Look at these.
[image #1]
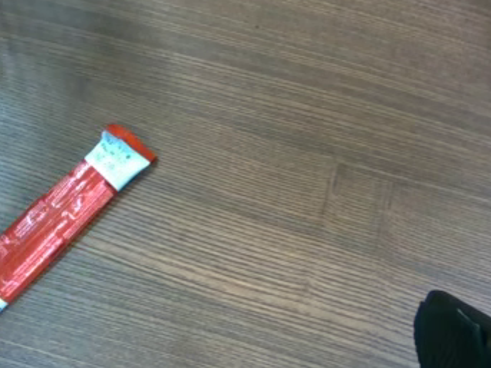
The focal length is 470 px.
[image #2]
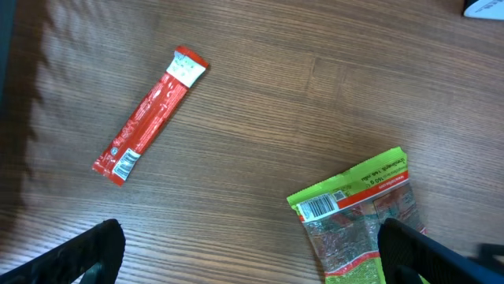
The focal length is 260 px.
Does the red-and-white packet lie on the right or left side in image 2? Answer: Left.
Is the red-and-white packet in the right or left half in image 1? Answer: Left.
